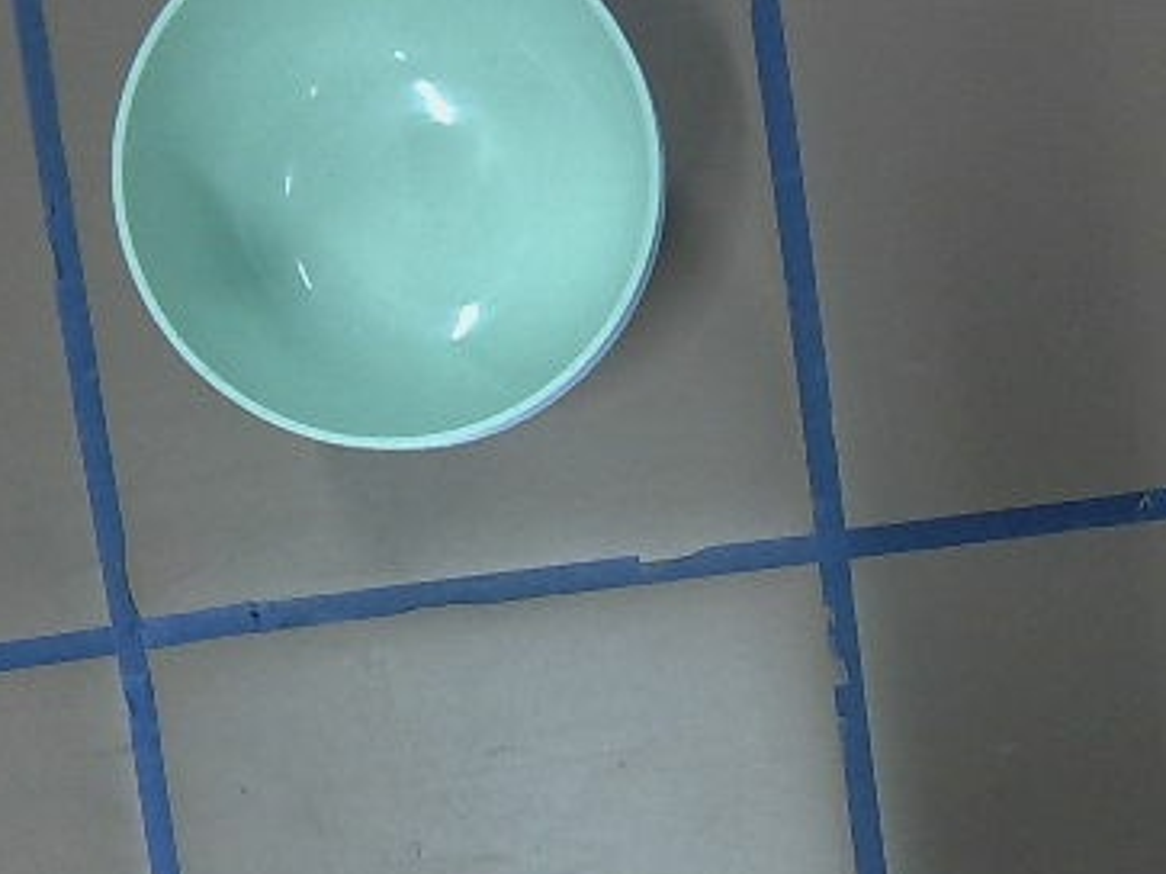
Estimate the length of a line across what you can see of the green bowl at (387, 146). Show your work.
Physical span ≈ 15.2 cm
Edges: (114, 173), (660, 173)
Span in pixels = 660 − 114 = 546 px
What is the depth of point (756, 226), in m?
0.48
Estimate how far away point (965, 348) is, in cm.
48.3
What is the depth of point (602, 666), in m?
0.50
